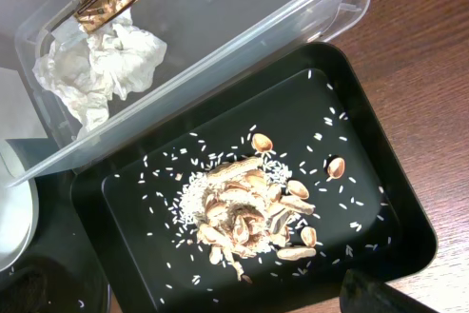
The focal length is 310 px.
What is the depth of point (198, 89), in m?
0.246
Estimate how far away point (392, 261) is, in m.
0.254
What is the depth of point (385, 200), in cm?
25.8
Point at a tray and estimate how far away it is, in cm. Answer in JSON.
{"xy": [304, 89], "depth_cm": 27.1}
